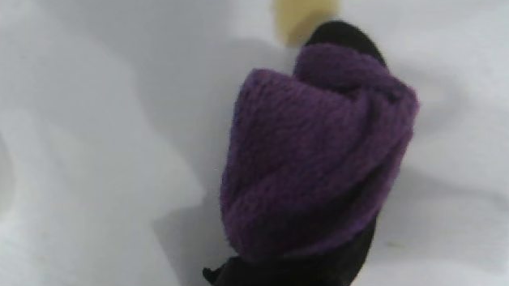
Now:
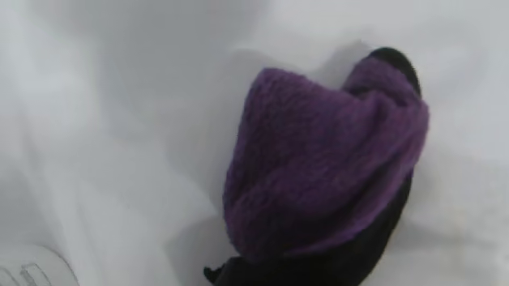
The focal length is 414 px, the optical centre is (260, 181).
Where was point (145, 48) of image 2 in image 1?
out of view
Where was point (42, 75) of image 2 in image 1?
out of view
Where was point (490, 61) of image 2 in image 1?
out of view
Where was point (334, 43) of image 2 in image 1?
out of view
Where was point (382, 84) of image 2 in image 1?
moved
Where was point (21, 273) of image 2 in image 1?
out of view
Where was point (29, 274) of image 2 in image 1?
out of view
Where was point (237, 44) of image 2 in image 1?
out of view
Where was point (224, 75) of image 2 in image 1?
out of view
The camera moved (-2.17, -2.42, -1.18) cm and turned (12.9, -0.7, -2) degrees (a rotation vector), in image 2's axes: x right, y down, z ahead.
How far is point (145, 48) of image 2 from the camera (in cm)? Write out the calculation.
Same point in image 1: out of view, so can't triangulate
Depth ≈ 16.1 cm
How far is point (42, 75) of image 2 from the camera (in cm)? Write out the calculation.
Same point in image 1: out of view, so can't triangulate
Depth ≈ 17.4 cm
